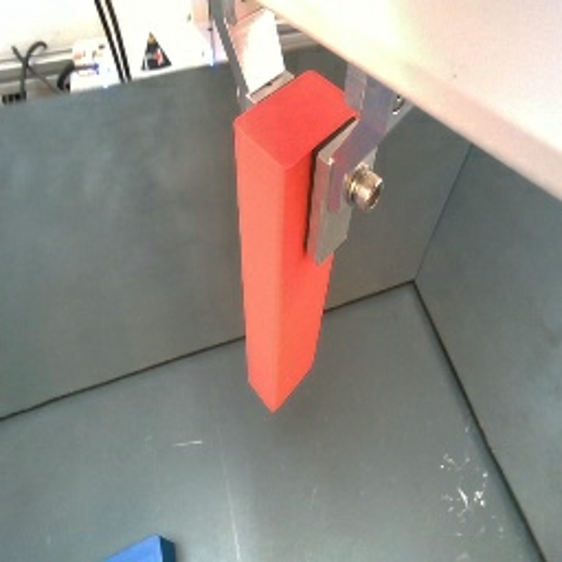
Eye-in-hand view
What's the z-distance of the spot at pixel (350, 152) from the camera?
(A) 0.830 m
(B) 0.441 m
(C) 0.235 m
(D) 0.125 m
D

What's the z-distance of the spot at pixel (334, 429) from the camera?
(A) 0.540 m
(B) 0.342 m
B

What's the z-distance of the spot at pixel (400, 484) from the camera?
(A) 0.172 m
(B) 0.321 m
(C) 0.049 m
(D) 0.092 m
B

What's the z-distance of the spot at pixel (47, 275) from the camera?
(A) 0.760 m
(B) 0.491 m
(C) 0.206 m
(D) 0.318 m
D

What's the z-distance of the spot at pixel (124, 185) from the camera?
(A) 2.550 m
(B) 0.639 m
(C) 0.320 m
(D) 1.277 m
C

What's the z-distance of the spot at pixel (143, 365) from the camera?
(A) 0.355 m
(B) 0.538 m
A

